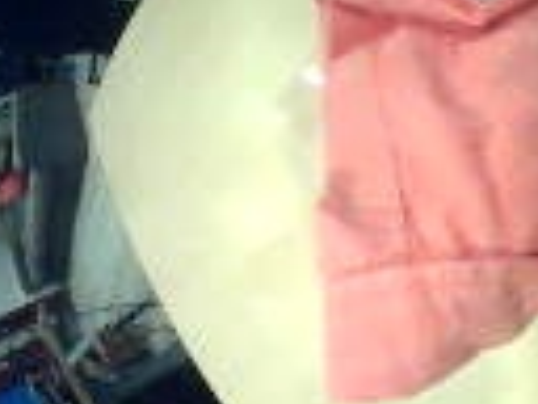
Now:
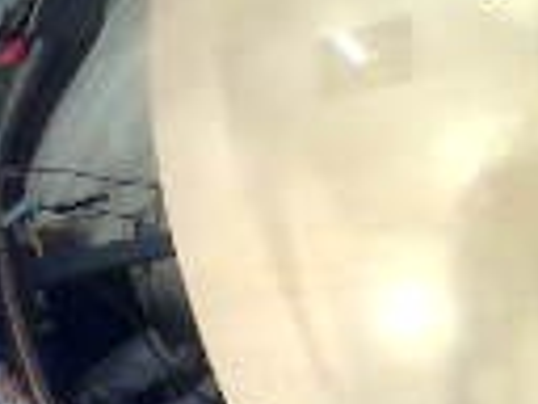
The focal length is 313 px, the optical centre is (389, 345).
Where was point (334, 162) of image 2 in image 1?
[291, 344]
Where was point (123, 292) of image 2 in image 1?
[191, 373]
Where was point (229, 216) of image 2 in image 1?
[243, 378]
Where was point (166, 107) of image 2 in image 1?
[168, 297]
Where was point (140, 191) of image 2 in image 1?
hidden
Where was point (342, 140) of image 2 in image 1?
[290, 330]
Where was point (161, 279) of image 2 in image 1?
hidden
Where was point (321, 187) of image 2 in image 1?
[290, 361]
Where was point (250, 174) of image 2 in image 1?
[244, 352]
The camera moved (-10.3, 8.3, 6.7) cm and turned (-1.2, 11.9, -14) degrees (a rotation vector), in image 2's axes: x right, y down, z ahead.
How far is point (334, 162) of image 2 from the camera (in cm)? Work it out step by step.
In image 1: (291, 344)
Lens distortion: too large to triangulate
Estimated depth ≈ 18.2 cm
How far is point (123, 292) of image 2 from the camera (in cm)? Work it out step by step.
In image 1: (191, 373)
Lens distortion: too large to triangulate
Estimated depth ≈ 135.1 cm
